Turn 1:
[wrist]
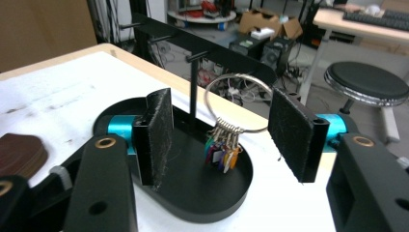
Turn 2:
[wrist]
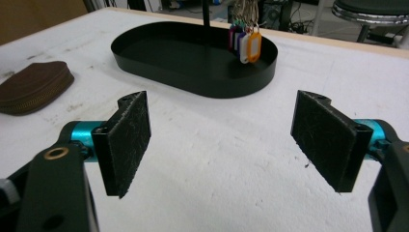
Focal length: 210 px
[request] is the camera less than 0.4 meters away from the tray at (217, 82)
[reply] Yes.
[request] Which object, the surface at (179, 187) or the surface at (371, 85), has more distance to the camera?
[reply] The surface at (371, 85).
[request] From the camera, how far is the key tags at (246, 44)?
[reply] Approximately 0.29 meters.
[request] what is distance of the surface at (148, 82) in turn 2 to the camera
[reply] Approximately 0.32 meters.
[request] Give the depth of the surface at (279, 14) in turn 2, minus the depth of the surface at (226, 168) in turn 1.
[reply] 1.23 meters.
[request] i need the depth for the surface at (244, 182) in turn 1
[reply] Approximately 0.33 meters.
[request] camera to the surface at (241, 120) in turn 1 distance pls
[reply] Approximately 0.46 meters.
